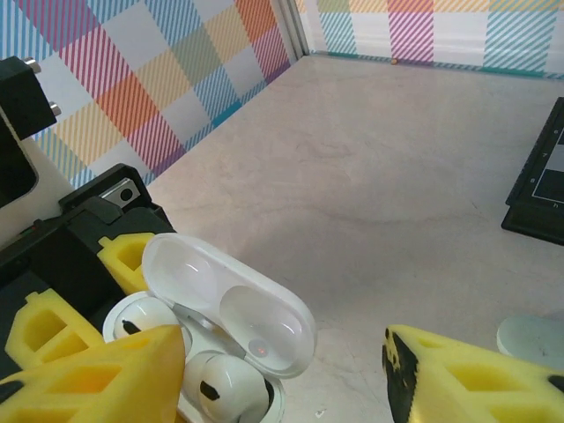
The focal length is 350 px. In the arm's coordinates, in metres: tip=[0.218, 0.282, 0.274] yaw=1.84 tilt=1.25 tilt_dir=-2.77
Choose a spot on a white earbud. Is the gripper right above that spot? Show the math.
White earbud: pixel (224, 385)
Spot straight below the gripper: (283, 343)
Offset right in the image ~ -0.012 m
Offset up in the image ~ -0.011 m
Image right, in the arm's axes = (cos(yaw), sin(yaw)) = (cos(1.84), sin(1.84)) = (-0.266, 0.964)
Image up, in the arm's axes = (-sin(yaw), cos(yaw)) = (-0.964, -0.266)
Move = offset right * image right + offset up * image up = -0.012 * (-0.266, 0.964) + (-0.011) * (-0.964, -0.266) = (0.014, -0.009) m
Target = tip + move = (0.218, 0.282) + (0.014, -0.009) = (0.232, 0.273) m
Distance to move = sqrt(0.014**2 + (-0.009)**2) = 0.017 m
Lined up (within 0.02 m)? 0.017 < 0.02, so yes
